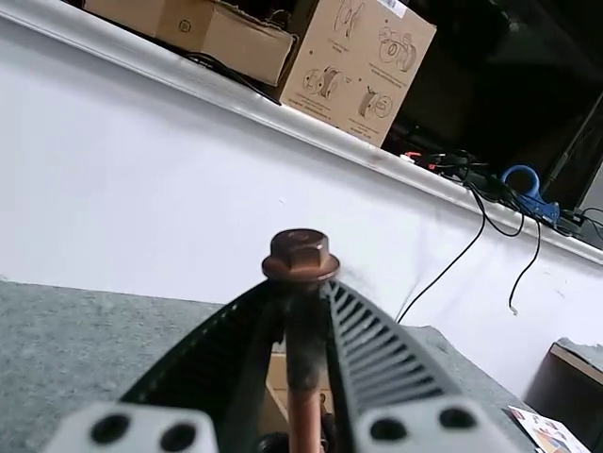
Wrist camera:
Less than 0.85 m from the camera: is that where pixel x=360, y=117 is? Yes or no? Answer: yes
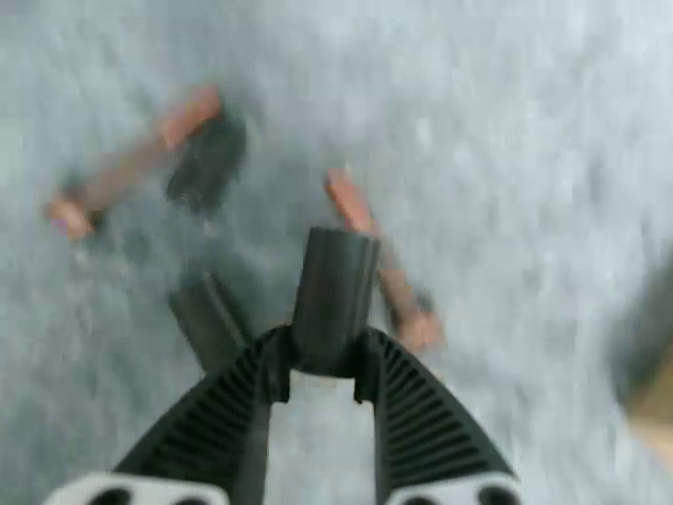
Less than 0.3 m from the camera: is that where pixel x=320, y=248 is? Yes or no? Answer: yes
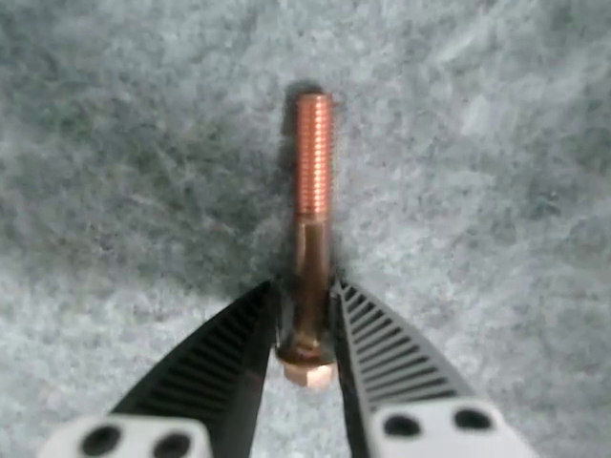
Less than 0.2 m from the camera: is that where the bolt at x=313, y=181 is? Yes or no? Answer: yes
